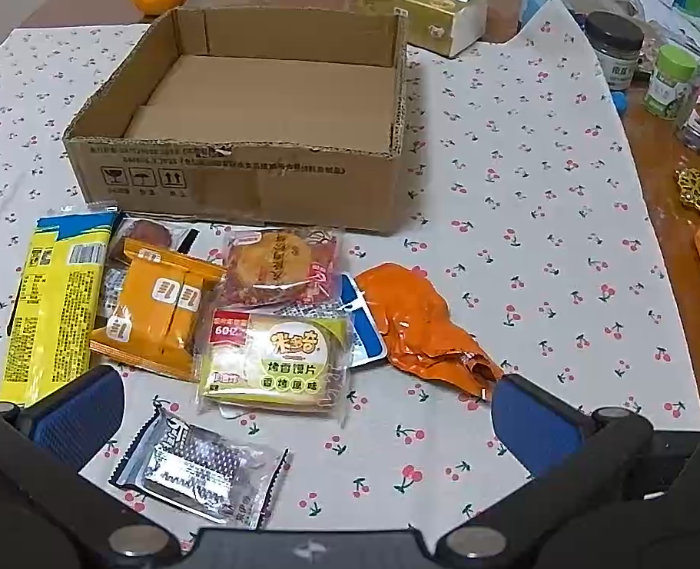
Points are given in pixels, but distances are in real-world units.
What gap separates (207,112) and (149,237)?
155 mm

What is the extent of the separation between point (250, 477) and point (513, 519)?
0.268m

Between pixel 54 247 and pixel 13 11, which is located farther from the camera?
pixel 13 11

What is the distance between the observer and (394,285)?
39.2 cm

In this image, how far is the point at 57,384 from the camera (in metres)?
0.321

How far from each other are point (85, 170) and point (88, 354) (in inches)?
5.90

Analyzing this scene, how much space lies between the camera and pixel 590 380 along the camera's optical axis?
36.0 cm

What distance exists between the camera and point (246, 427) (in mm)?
334

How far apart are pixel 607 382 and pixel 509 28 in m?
0.509

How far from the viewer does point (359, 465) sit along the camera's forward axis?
321 mm

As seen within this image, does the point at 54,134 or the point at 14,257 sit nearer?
the point at 14,257

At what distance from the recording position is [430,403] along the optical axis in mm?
349

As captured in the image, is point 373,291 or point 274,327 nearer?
point 274,327

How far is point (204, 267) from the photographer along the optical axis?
368 mm

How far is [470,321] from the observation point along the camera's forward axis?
0.389 m

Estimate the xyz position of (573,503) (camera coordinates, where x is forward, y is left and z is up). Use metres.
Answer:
(0.067, -0.029, -0.029)

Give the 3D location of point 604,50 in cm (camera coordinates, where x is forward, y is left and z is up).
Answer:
(54.5, -28.4, 24.9)

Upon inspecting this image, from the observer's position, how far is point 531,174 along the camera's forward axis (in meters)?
0.490

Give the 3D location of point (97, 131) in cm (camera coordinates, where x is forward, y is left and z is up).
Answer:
(42.7, 20.7, 12.4)

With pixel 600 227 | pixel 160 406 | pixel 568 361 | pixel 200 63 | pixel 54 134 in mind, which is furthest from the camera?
pixel 200 63

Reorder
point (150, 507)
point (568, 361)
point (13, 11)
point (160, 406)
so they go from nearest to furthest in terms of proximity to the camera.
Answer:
1. point (150, 507)
2. point (160, 406)
3. point (568, 361)
4. point (13, 11)

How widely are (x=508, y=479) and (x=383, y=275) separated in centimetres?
16.5

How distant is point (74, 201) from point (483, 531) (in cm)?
47.1
